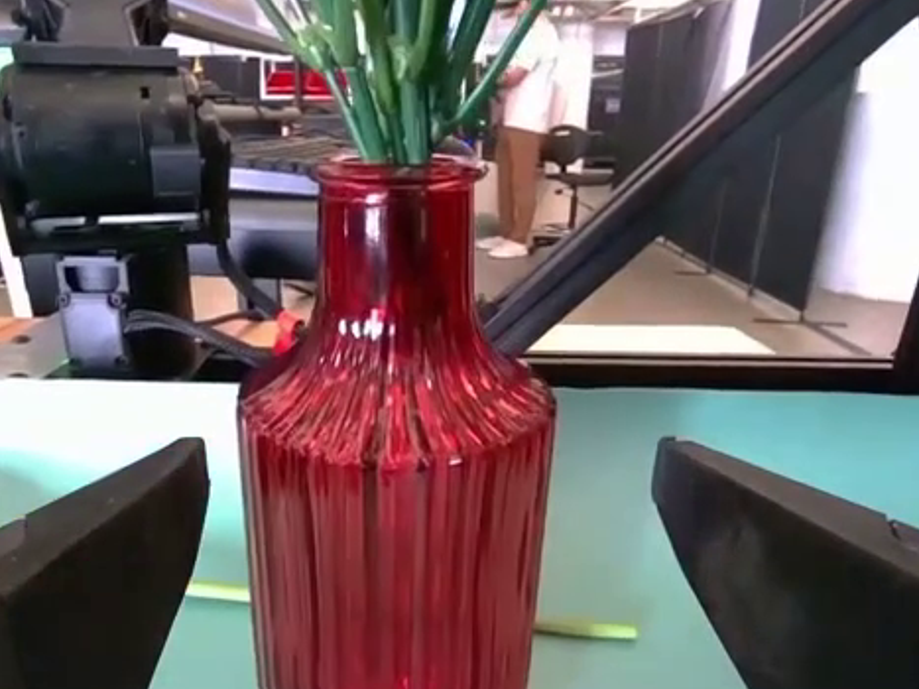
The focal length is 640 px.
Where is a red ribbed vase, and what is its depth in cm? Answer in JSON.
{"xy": [394, 508], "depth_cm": 9.8}
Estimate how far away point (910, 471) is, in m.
0.220
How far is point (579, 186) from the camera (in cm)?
472.2
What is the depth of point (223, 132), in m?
0.262
